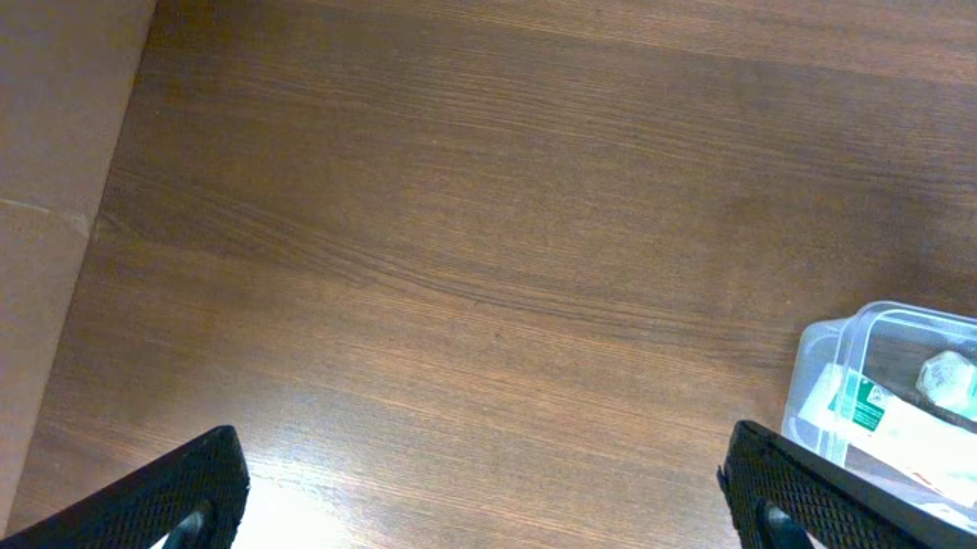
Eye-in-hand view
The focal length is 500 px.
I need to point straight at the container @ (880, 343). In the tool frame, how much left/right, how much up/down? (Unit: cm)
You'd move 32.2 centimetres to the right and 15.7 centimetres down.

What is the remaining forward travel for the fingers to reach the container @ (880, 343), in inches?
10.6 inches ahead.

